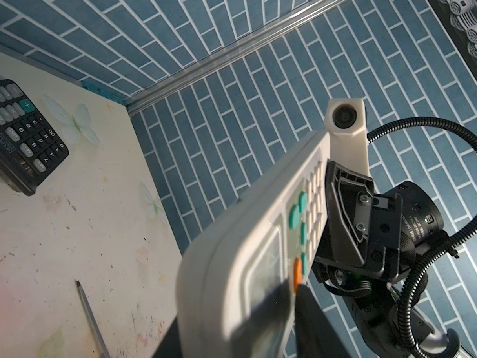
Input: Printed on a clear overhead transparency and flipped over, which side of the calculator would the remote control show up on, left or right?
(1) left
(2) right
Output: 1
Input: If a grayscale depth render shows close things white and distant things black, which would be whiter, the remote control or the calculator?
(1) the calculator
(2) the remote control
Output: 2
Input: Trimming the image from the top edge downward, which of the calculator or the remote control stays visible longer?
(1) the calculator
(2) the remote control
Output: 2
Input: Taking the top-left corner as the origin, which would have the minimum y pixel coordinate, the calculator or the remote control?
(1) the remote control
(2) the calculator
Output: 2
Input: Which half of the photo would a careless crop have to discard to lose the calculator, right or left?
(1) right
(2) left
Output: 2
